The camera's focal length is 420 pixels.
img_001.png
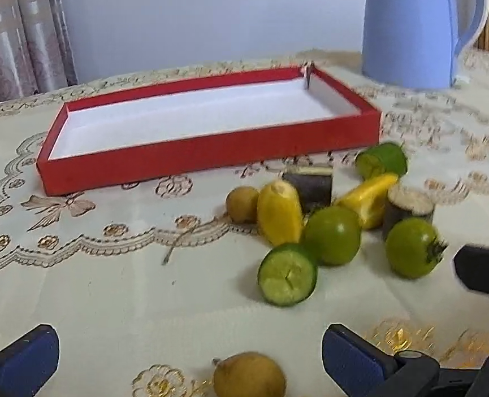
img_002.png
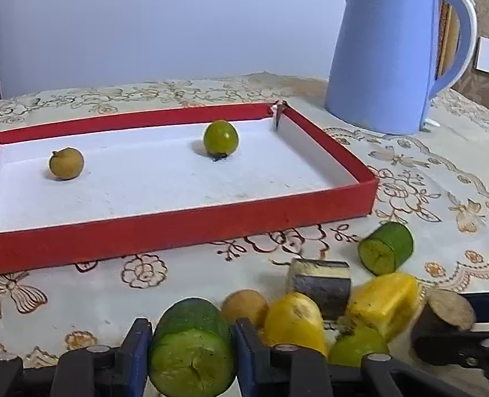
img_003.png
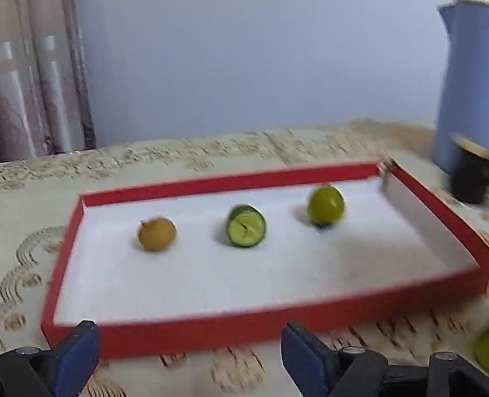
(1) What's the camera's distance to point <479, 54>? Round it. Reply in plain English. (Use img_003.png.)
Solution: From the look of it, point <479, 54> is 43 cm from the camera.
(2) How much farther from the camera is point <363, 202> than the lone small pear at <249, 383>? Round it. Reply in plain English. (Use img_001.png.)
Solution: The difference in camera distance, point <363, 202> minus the lone small pear at <249, 383>, is 11 cm.
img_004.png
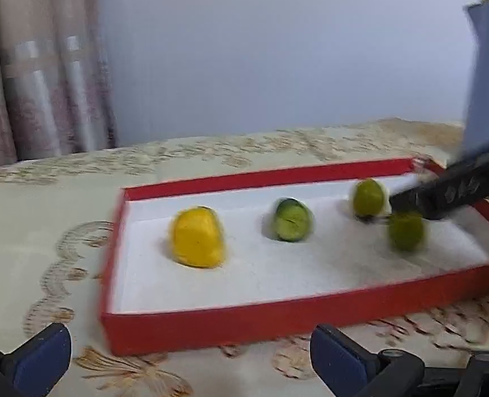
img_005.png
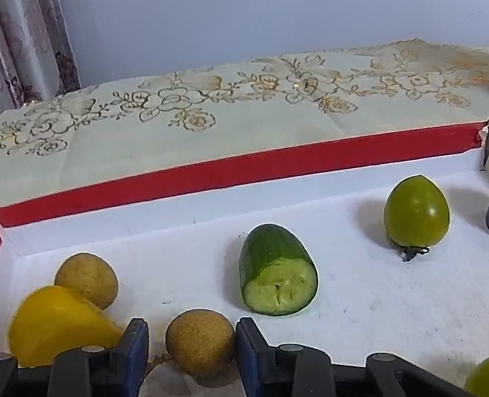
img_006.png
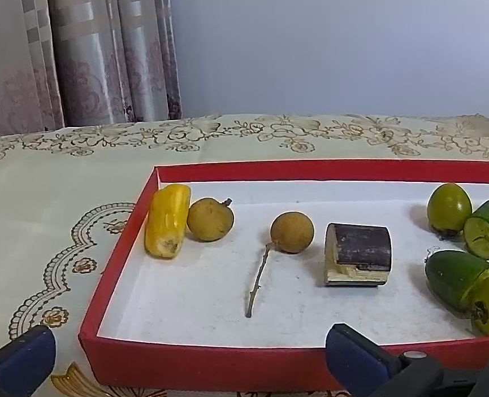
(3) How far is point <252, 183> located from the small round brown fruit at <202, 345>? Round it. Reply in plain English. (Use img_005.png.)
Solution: The real-world distance between point <252, 183> and the small round brown fruit at <202, 345> is approximately 11 cm.
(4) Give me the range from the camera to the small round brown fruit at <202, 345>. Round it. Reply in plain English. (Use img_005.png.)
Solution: From the look of it, the small round brown fruit at <202, 345> is 13 cm from the camera.
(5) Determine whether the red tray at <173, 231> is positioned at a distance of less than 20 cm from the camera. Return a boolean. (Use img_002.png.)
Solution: false
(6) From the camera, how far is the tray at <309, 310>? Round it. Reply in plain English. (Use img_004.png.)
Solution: The tray at <309, 310> appears at a camera distance of 24 cm.
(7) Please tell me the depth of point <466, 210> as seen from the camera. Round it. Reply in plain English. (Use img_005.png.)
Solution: The scene depth at point <466, 210> is 23 cm.
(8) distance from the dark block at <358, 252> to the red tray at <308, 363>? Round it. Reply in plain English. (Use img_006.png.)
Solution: In the real scene, the dark block at <358, 252> and the red tray at <308, 363> are separated by 8 cm, point to point.
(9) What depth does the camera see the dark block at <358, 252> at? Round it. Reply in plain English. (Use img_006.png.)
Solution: The depth of the dark block at <358, 252> is 22 cm.
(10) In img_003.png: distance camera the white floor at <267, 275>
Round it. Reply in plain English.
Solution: The white floor at <267, 275> has a depth from the camera of 32 cm.
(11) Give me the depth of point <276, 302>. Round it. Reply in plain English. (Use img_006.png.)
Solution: Looking through the camera, point <276, 302> is about 23 cm away.
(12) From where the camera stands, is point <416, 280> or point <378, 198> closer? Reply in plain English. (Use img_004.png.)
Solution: Of point <416, 280> and point <378, 198>, the one in front from the camera's view is point <416, 280>.
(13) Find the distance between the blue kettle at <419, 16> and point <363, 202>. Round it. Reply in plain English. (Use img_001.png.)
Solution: distance from the blue kettle at <419, 16> to point <363, 202> is roughly 41 cm
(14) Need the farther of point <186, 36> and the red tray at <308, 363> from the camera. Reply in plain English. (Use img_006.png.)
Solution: Seen from the camera, of point <186, 36> and the red tray at <308, 363> the further one is point <186, 36>.
